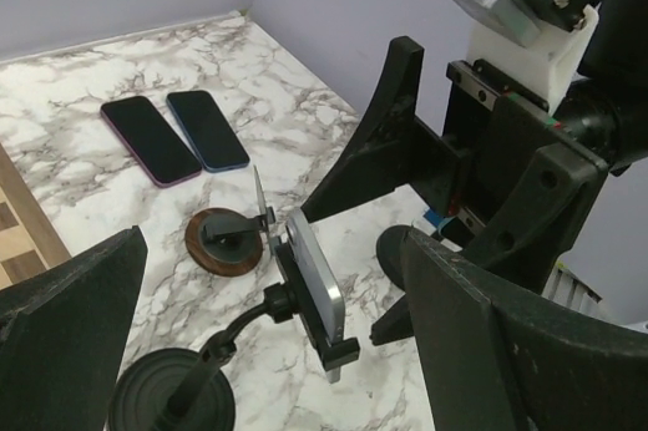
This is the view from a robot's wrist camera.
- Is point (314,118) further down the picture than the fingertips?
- No
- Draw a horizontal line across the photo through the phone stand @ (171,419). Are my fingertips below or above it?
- Above
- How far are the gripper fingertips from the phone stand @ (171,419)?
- Roughly 339 mm
